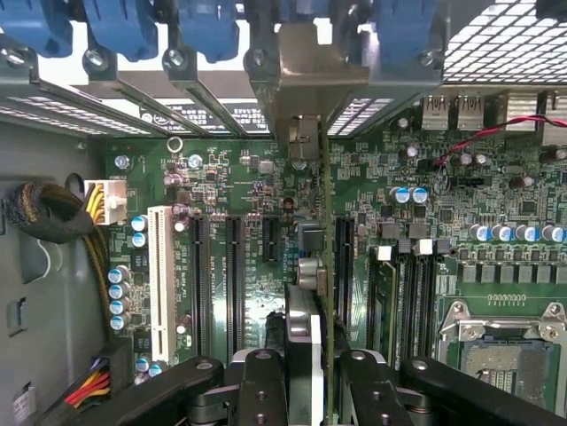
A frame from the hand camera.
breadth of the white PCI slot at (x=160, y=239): 14 mm
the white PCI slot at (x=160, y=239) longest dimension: 86 mm
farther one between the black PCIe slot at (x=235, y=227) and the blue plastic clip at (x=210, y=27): The black PCIe slot
